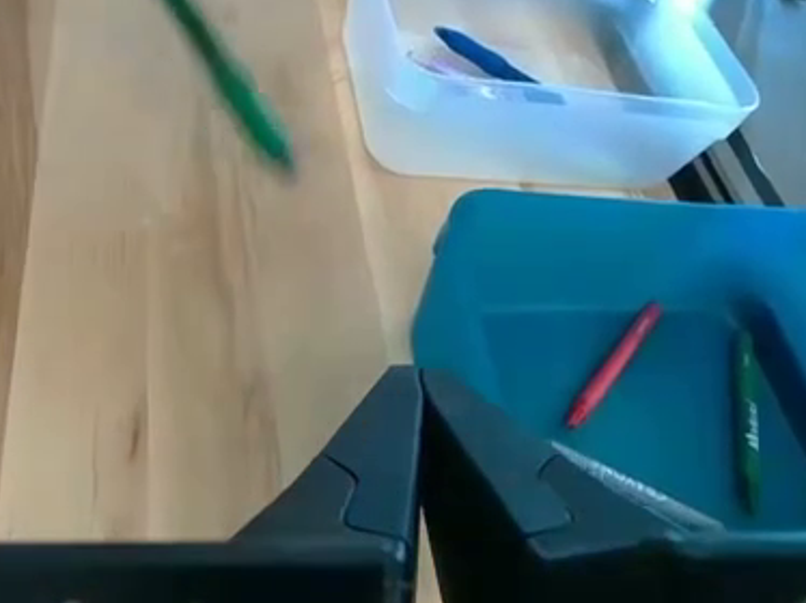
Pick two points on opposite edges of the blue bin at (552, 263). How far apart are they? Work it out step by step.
Real size ≈ 12.2 cm
Opposite edges: (707, 513), (727, 208)
Size in the image = sqrt((727 - 707)^2 + (513 - 208)^2) = 306 px
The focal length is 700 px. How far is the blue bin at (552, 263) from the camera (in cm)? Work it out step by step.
Distance from the camera = focal length * real size / size in the image = 700 * 12.2 / 306 = 27.9 cm
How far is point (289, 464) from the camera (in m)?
0.242
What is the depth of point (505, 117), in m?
0.306
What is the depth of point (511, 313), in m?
0.301
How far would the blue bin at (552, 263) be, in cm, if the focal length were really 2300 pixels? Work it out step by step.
Distance from the camera = focal length * real size / size in the image = 2300 * 12.2 / 306 = 91.7 cm
